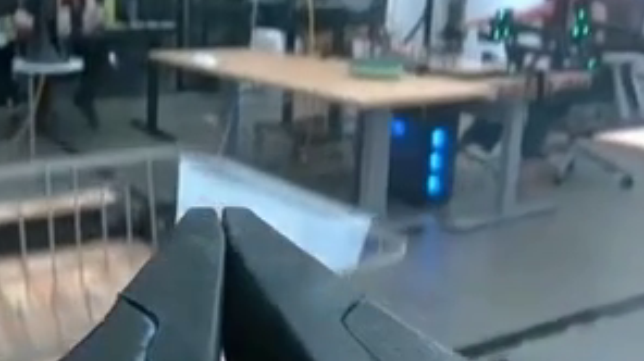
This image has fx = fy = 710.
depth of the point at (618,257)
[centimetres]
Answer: 326.4 centimetres
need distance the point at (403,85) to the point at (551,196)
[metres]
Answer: 1.392 metres
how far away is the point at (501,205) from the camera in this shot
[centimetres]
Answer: 363.1 centimetres
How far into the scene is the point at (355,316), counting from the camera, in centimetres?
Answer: 7.4 centimetres
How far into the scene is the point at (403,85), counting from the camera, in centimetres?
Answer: 309.9 centimetres
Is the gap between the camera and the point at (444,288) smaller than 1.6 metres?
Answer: Nope
